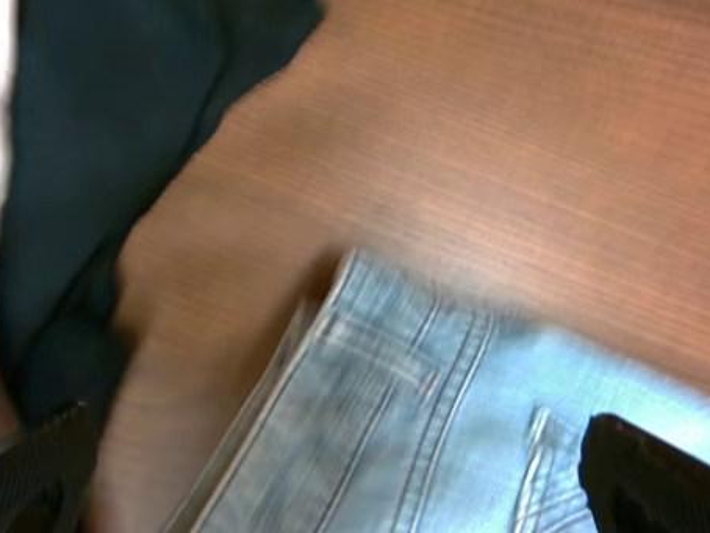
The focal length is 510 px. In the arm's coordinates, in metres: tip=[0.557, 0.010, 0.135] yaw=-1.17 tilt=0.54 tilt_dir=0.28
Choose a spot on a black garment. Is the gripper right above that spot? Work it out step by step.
Black garment: pixel (147, 42)
Spot straight below the gripper: (318, 351)
Offset right in the image ≈ -0.072 m
Offset up in the image ≈ 0.126 m
Image right, in the arm's axes = (cos(yaw), sin(yaw)) = (cos(-1.17), sin(-1.17)) = (0.390, -0.921)
Image up, in the arm's axes = (-sin(yaw), cos(yaw)) = (0.921, 0.390)
Move = offset right * image right + offset up * image up = -0.072 * (0.390, -0.921) + 0.126 * (0.921, 0.390) = (0.088, 0.115) m
Goal = tip + move = (0.557, 0.010) + (0.088, 0.115) = (0.645, 0.125) m
Length of the move = sqrt(0.088^2 + 0.115^2) = 0.145 m
Lined up (within 0.02 m)? 0.145 >= 0.02, so no
